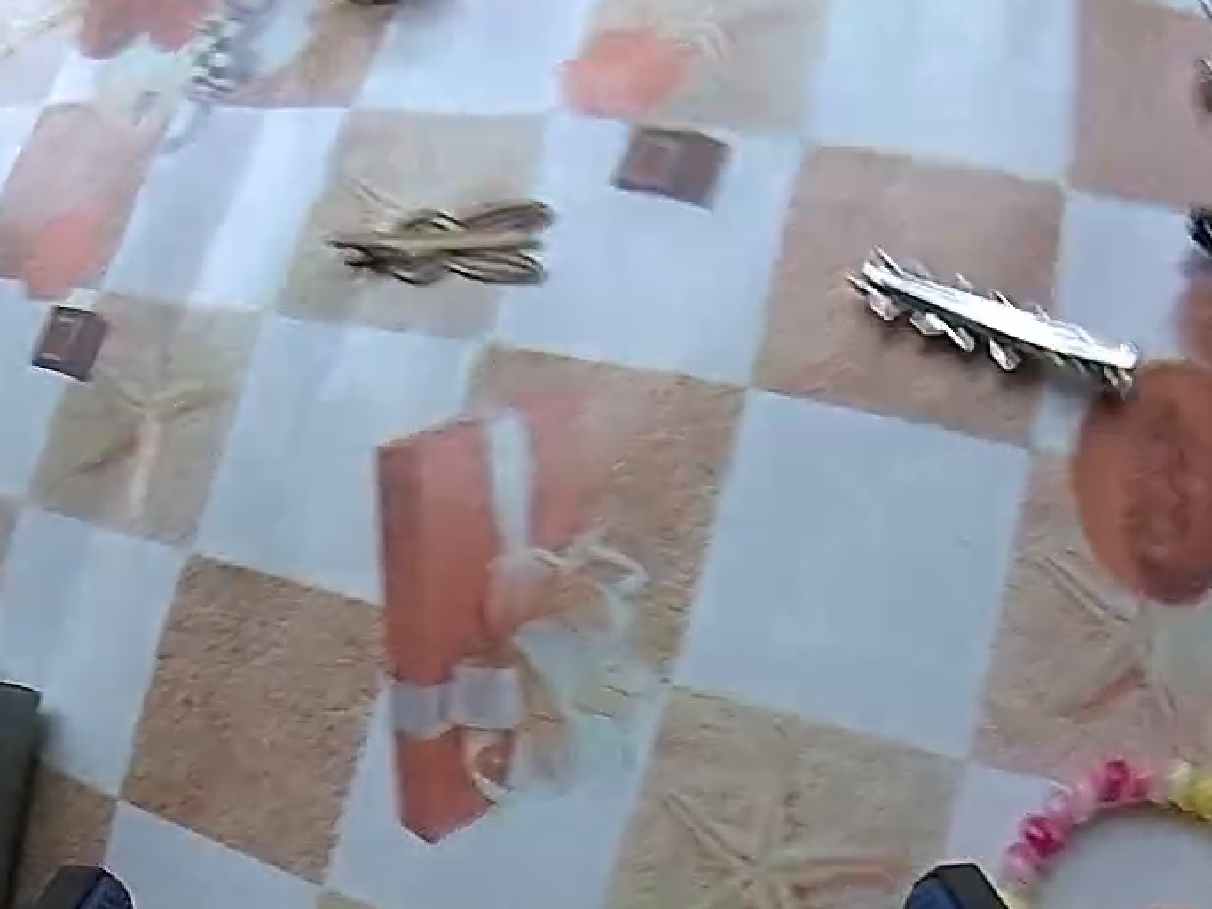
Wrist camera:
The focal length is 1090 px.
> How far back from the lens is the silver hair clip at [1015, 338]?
20.8 centimeters
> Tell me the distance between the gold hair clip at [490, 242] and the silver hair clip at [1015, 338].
12.7 centimeters
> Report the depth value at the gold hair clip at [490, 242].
26.0 centimeters
